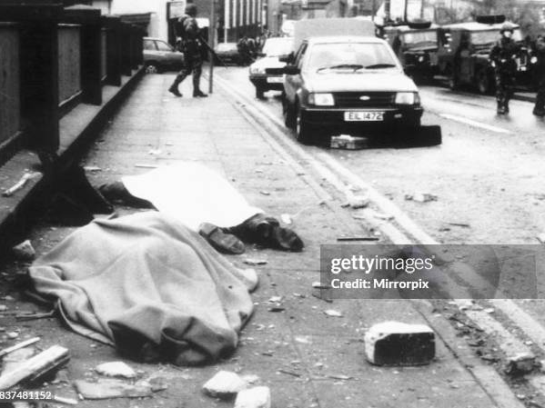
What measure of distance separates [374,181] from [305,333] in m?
6.18

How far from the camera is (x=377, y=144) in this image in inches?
603

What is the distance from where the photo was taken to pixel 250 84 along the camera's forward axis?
36.1 metres

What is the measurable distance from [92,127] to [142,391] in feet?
31.3

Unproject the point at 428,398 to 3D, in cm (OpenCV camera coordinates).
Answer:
(70, 87, 463)

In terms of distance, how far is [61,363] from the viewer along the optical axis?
15.3 feet

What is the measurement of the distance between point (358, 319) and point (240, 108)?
16.8 metres

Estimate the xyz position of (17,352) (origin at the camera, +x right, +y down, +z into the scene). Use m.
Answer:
(-1.22, 0.71, 4.94)

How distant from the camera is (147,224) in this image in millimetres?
5991

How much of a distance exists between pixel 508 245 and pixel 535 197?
2.65 meters

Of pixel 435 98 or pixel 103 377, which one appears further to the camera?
pixel 435 98

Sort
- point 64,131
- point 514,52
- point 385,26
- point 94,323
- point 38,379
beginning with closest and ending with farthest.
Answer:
1. point 38,379
2. point 94,323
3. point 64,131
4. point 514,52
5. point 385,26

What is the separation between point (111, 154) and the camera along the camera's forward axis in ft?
42.5

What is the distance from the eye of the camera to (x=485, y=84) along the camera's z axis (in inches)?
1169

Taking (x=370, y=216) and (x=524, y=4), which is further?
(x=524, y=4)

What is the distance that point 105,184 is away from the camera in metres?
9.38

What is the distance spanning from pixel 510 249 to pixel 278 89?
19.8 metres

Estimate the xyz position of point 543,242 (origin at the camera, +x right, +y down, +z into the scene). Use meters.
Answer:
(2.16, 0.30, 8.27)

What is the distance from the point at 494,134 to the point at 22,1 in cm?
998

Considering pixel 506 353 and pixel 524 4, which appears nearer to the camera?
pixel 506 353

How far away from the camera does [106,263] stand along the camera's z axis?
574 centimetres

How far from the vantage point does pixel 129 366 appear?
15.8 feet

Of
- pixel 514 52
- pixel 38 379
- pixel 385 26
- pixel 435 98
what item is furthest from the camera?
pixel 385 26
